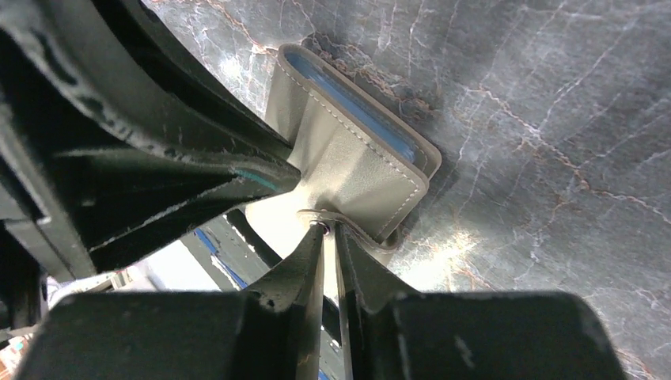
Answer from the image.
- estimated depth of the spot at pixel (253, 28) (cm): 15.1
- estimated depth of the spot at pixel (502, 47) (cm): 9.2
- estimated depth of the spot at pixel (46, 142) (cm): 6.1
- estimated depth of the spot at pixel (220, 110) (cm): 10.8
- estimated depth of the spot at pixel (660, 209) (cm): 8.6
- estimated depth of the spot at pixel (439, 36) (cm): 10.1
